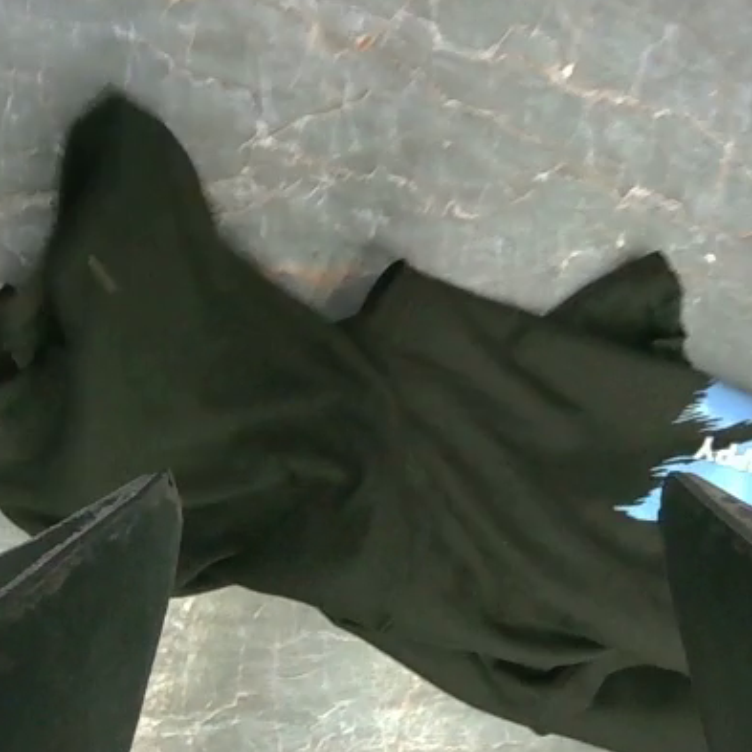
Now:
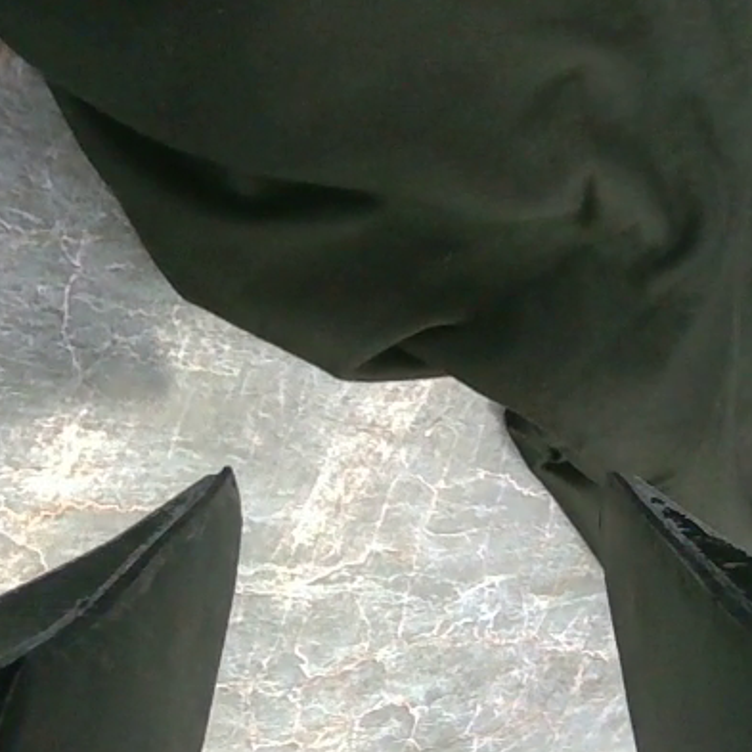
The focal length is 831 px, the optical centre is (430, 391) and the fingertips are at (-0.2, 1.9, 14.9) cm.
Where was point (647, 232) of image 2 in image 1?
[333, 478]
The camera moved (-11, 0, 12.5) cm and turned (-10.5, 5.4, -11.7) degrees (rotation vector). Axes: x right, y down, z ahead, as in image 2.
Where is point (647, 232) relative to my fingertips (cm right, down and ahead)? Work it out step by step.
Match in image 1: (333, 478)
Lens distortion: small
Corrected for the turn = (333, 478) rotated by (10.5, -5.4, 11.7) degrees = (253, 296)
Disparity in x = 253 - 647 = -394 px
Pixels from centre = 253 - 430 = -177 px
Depth = (focal length * move right - pixels from centre * move ahead) / disparity = (831 * (-11) - (-177) * 12.5) / (-394) = (-9141 - (-2212.5)) / (-394) = -6928.5 / (-394) = 17.6 cm
Right of the camera = (x - centre x) * depth / focal length = (647 - 430) * 17.6 / 831 = 4.6 cm
Down from the camera = (y - centre y) * depth / focal length = (232 - 391) * 17.6 / 831 = -3.4 cm
From the fingertips = (right, down, depth) - fingertips = (4.6, -3.4, 17.6) - (-0.2, 1.9, 14.9) = (4.8, -5.3, 2.7) cm
Would the fingertips close on that exact spot? no
